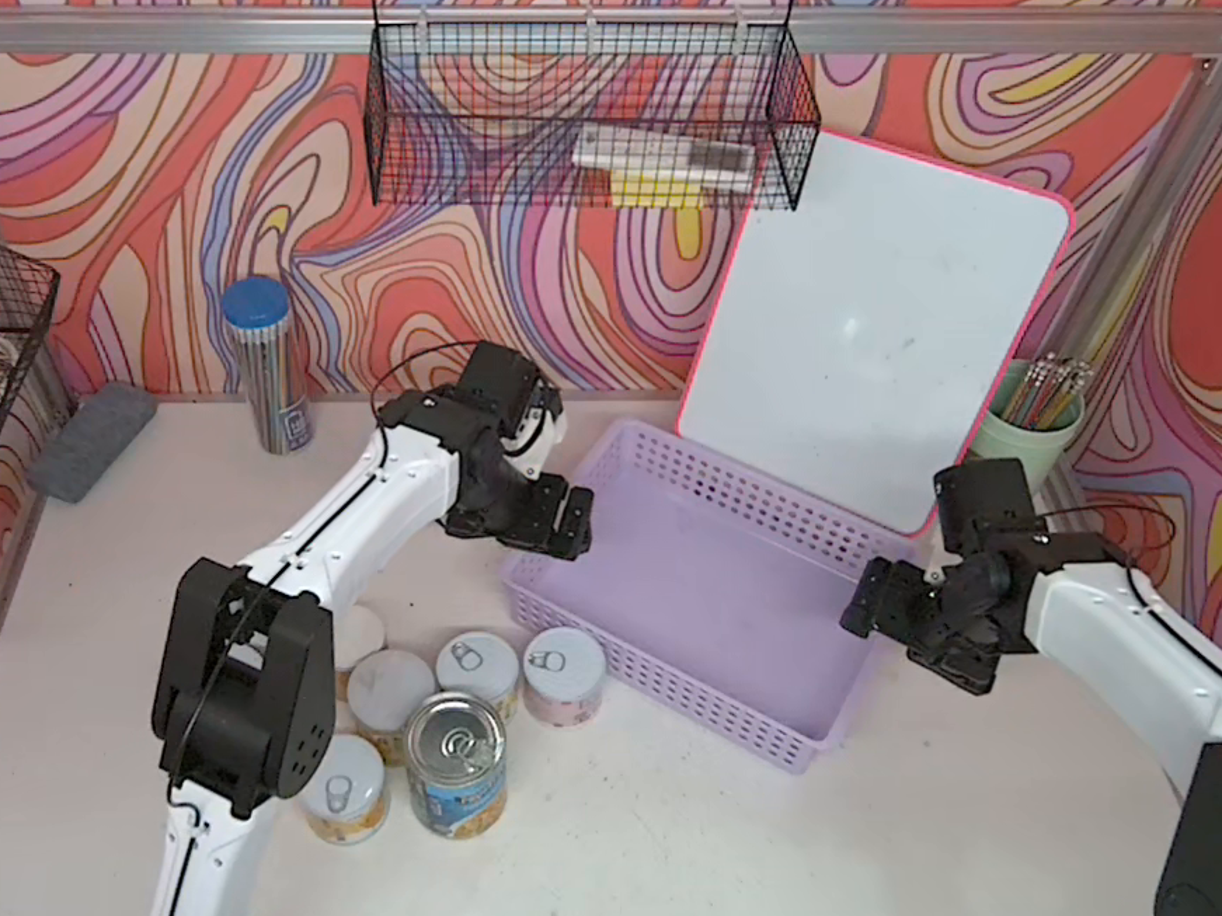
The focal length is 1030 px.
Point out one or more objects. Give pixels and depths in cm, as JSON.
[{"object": "grey eraser block", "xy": [86, 449], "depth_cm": 115.0}, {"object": "clear tube blue cap", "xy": [258, 317], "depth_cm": 103.0}]
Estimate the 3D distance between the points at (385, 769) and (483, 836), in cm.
10.8
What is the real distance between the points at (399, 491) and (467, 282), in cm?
53.2
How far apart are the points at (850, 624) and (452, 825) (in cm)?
37.3
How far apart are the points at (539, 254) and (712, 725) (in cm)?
53.0
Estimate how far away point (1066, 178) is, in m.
1.054
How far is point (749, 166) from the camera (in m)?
0.881
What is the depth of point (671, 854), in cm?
89.3
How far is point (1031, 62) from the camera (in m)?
0.954
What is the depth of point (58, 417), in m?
1.239
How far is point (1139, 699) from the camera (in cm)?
55.3
